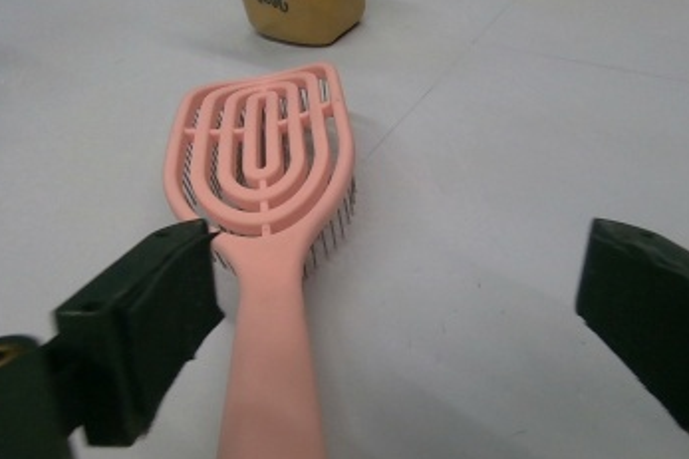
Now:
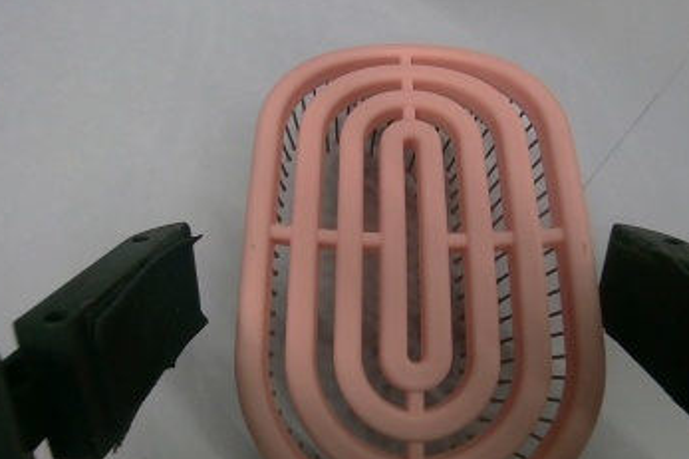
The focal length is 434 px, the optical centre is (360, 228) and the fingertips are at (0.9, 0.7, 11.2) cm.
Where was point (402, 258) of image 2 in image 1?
[254, 134]
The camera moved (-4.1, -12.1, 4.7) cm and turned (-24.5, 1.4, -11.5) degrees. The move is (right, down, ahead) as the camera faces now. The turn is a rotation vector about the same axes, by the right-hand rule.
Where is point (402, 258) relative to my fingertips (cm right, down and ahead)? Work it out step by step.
Match in image 1: (254, 134)
Lens distortion: small
With the camera's turn undone = (254, 134) rotated by (24.5, -1.4, 11.5) degrees = (264, -124)
Disparity in y = -124 - 258 = -382 px
Pixels from centre = -124 - 228 = -352 px
Depth = (focal length * move down - pixels from centre * move ahead) / disparity = (434 * (-12.1) - (-352) * 4.7) / (-382) = (-5251.4 - (-1654.4)) / (-382) = -3597 / (-382) = 9.4 cm
Right of the camera = (x - centre x) * depth / focal length = (402 - 360) * 9.4 / 434 = 0.9 cm
Down from the camera = (y - centre y) * depth / focal length = (258 - 228) * 9.4 / 434 = 0.6 cm
Offset = (right, down, depth) - fingertips = (0.9, 0.6, 9.4) - (0.9, 0.7, 11.2) = (0.0, -0.1, -1.8) cm
If I closed now, would that point be between the fingertips? yes
